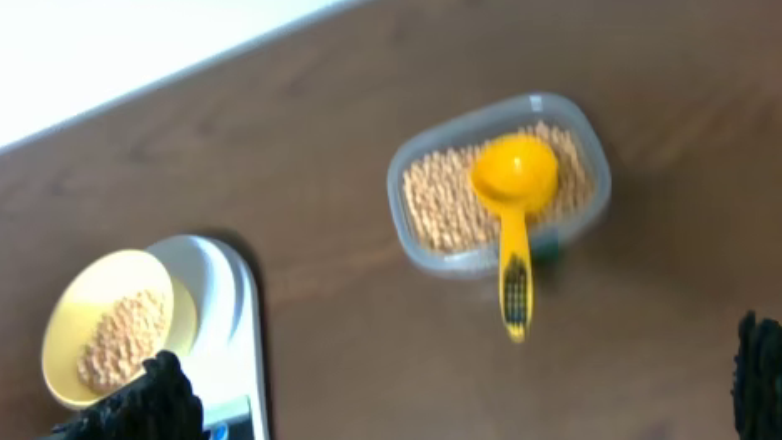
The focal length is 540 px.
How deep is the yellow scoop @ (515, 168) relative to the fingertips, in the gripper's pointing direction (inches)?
12.5 inches
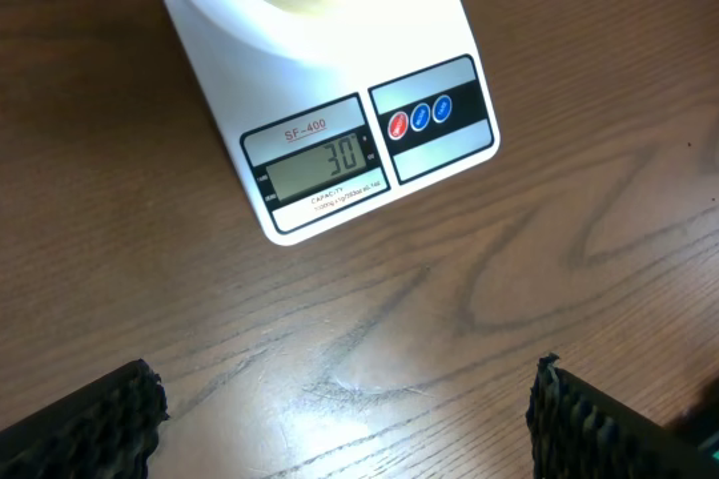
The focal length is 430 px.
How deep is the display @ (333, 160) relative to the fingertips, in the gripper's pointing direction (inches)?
6.1 inches
